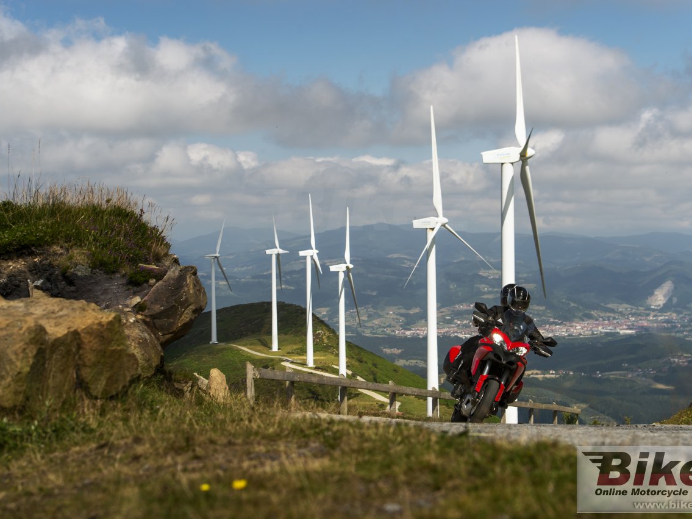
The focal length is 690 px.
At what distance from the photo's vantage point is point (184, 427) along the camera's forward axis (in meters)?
9.27

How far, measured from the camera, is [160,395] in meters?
12.4

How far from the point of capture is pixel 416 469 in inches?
264

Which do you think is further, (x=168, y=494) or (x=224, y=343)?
(x=224, y=343)

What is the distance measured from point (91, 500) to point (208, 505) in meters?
1.44

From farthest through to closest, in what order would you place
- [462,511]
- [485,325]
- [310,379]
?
1. [310,379]
2. [485,325]
3. [462,511]

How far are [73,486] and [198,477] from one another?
1.48 m

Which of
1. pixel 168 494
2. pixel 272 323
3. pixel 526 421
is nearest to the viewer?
pixel 168 494

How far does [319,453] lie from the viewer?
7.64 meters

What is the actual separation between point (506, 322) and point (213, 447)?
7110 millimetres

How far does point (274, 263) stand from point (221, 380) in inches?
2253

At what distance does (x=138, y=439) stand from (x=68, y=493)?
1834mm

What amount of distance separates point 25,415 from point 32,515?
3.66 m

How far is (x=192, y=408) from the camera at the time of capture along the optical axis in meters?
11.5

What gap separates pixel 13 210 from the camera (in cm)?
1949

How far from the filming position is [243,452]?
25.7ft

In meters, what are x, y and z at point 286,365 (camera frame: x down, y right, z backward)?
(9.43, -5.33, -61.56)

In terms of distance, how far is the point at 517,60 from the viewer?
101 ft

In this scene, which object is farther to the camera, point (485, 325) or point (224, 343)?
point (224, 343)

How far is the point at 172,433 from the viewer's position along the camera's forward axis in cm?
901

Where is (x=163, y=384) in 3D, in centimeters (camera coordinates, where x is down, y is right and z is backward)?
(278, -405, -1535)

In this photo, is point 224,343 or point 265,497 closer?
point 265,497

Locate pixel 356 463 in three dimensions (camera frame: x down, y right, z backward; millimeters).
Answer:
(2094, 113, -7050)
